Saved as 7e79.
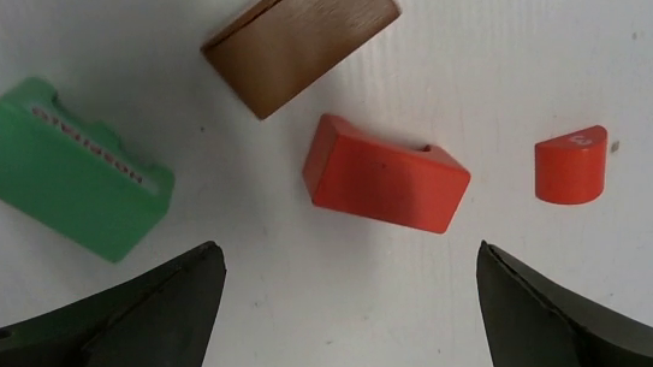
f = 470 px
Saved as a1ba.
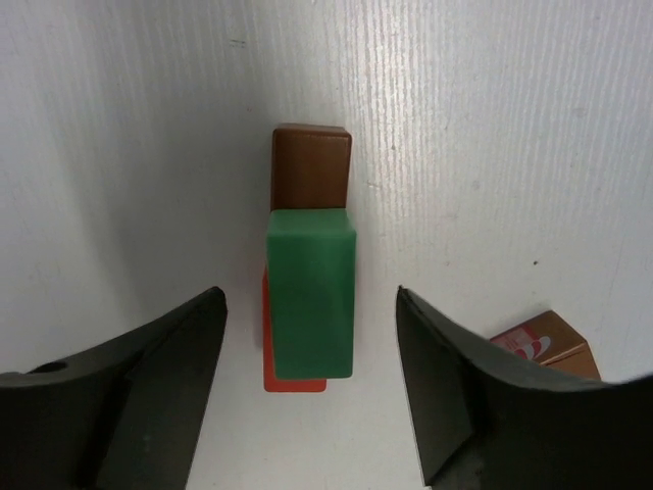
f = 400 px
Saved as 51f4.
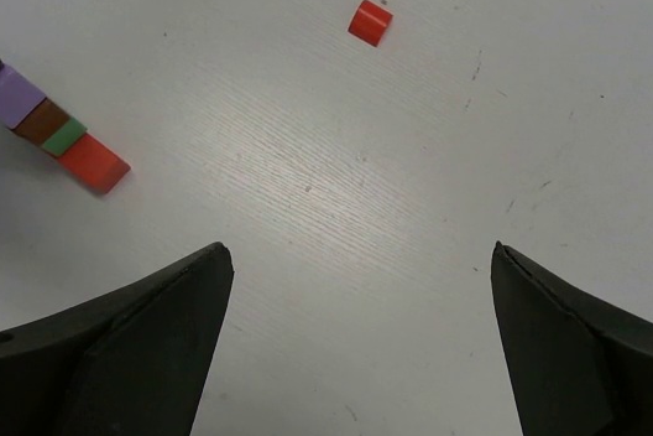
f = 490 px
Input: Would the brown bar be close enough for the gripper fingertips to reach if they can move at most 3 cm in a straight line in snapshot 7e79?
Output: no
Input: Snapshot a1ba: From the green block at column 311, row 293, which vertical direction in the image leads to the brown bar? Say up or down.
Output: up
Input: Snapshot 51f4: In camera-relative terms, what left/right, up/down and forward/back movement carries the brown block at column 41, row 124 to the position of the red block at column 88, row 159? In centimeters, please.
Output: right 0.3; down 1.9; forward 4.7
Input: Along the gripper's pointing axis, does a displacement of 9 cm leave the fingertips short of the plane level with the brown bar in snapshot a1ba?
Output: no
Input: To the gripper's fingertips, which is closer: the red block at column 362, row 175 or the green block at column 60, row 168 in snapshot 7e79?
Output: red block
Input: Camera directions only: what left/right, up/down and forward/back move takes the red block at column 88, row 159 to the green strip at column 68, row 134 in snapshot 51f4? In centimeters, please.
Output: left 0.6; up 1.7; back 1.4
